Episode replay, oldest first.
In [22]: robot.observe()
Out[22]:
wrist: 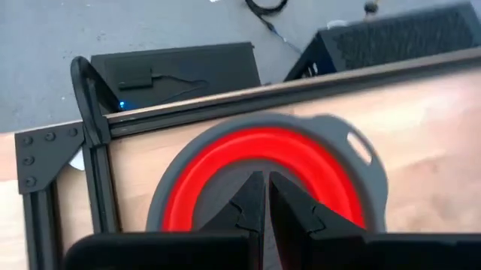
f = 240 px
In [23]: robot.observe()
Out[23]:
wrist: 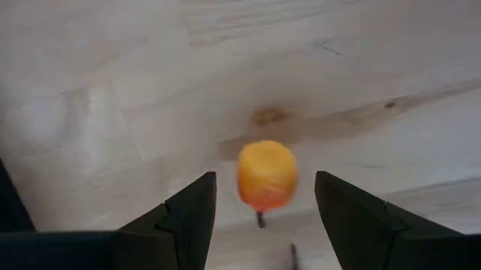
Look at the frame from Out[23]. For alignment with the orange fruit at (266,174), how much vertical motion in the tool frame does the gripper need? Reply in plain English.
Measured in the wrist cam image, the orange fruit at (266,174)'s vertical distance from the end effector's aim line is 0.7cm up.
